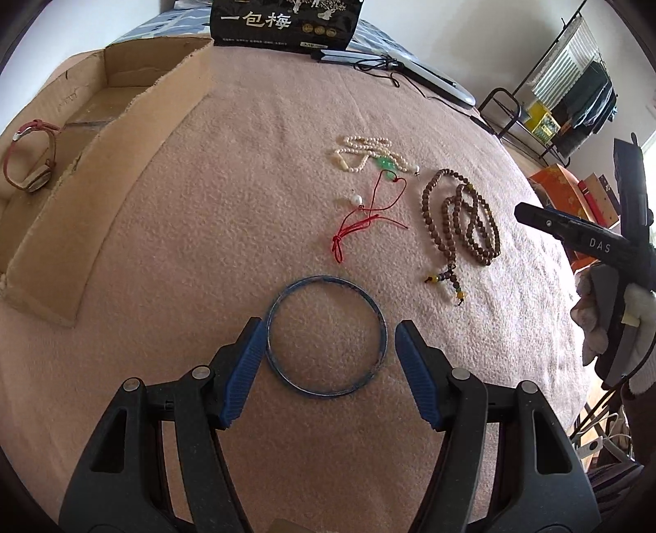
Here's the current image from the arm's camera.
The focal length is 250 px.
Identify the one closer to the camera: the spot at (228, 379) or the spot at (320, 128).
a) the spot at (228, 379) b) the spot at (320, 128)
a) the spot at (228, 379)
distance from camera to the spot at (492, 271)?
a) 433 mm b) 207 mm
b) 207 mm
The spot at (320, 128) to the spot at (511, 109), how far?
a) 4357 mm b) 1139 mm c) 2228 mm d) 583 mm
c) 2228 mm
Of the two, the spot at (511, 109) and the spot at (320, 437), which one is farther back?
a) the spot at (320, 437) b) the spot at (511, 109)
b) the spot at (511, 109)
